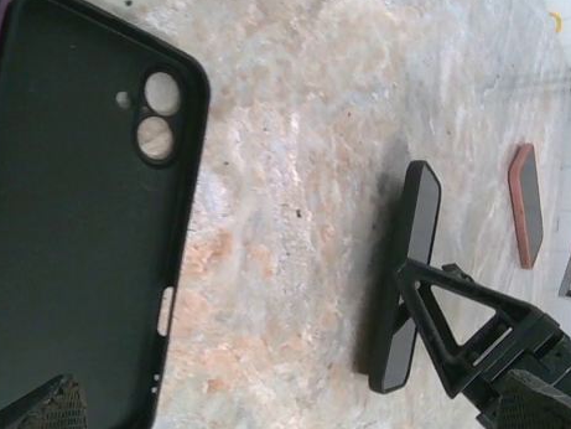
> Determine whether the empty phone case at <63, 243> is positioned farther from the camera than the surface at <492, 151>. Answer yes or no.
no
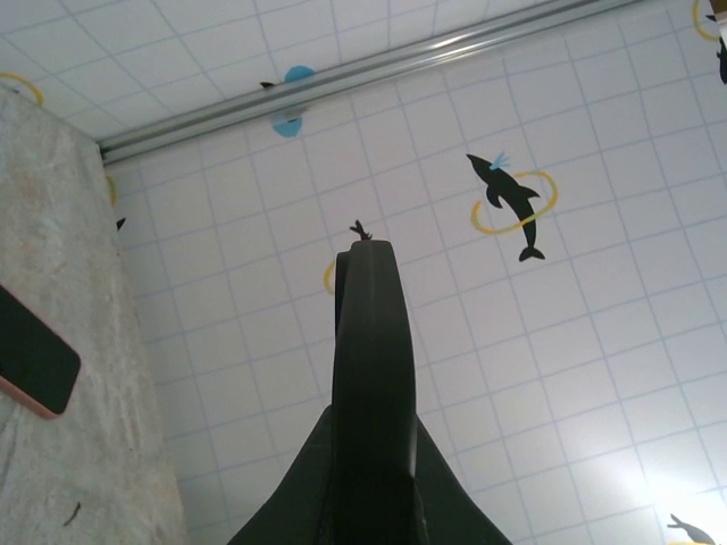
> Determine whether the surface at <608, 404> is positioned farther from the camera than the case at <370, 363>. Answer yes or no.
yes
